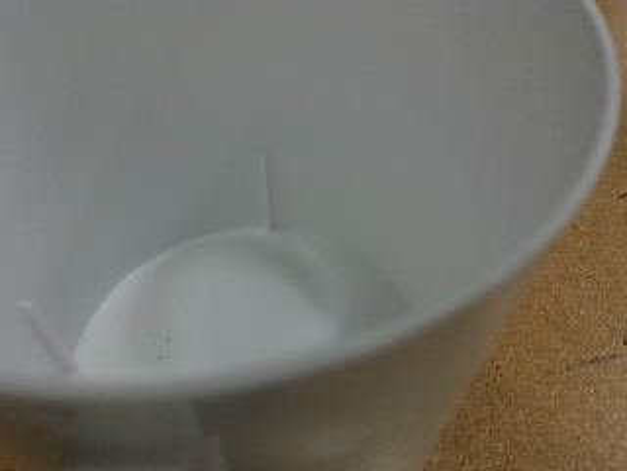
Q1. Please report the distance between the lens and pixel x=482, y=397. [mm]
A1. 281 mm

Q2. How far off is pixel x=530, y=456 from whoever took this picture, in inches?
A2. 10.3 in

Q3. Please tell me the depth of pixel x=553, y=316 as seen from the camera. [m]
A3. 0.311 m

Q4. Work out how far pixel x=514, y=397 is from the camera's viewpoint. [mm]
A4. 281 mm

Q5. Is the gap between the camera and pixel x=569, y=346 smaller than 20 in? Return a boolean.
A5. true

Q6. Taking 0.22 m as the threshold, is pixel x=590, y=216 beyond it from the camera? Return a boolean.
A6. true

